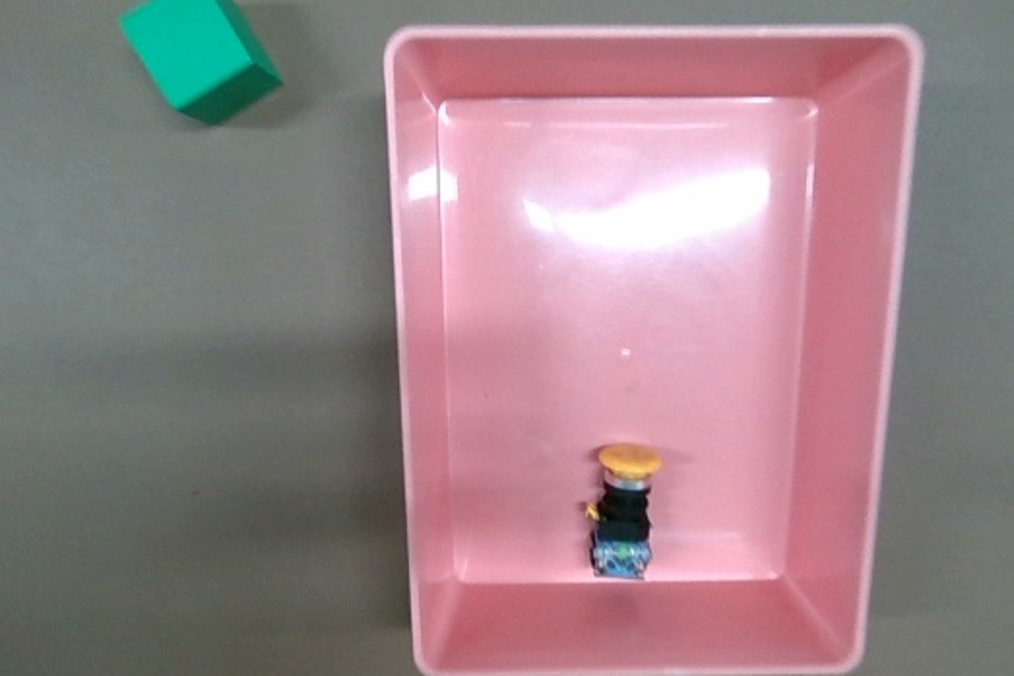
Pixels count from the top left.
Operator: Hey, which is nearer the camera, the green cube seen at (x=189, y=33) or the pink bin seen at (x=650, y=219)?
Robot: The green cube
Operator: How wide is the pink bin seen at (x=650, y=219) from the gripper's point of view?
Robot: About 242 mm
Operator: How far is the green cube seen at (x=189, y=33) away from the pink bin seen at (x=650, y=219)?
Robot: About 261 mm
